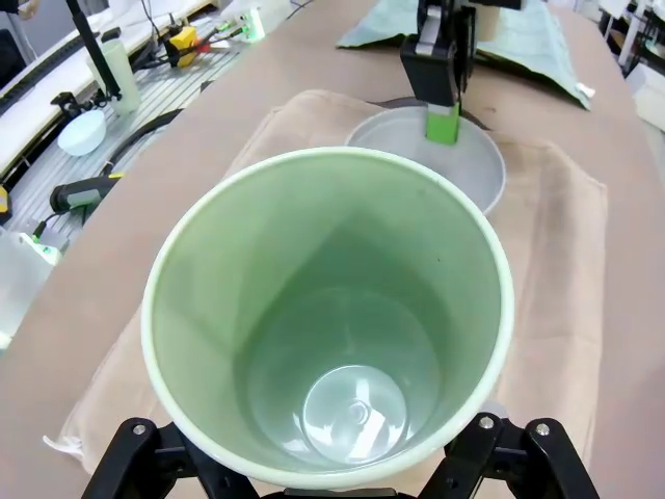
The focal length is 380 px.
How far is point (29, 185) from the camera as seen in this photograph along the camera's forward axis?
600 millimetres

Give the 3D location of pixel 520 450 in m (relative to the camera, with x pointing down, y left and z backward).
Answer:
(0.052, -0.049, -0.085)

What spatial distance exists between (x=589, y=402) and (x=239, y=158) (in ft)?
1.229

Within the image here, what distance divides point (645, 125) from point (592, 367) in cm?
257.2

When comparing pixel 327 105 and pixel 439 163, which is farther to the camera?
pixel 327 105

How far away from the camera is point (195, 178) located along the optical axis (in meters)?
0.353

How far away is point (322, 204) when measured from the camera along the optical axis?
0.399ft

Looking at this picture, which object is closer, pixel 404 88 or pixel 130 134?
pixel 404 88

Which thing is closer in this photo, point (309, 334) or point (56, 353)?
point (309, 334)

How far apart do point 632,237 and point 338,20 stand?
54.4cm

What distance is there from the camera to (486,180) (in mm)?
257

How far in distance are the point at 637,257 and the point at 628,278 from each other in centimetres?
3.2

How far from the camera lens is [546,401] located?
0.665 feet

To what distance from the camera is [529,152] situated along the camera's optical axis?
12.52 inches

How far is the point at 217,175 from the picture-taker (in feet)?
1.159

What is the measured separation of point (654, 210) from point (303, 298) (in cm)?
40.0

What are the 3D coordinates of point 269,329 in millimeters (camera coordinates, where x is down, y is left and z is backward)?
(27, 27, -144)

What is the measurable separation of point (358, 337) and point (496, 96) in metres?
0.387

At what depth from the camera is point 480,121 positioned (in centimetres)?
37.9

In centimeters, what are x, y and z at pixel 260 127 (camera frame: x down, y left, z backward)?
(-14.4, 8.4, -38.8)

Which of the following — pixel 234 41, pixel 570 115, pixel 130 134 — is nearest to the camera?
pixel 570 115

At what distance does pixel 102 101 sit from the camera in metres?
0.641

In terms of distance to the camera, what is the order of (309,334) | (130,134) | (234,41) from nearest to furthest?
1. (309,334)
2. (130,134)
3. (234,41)
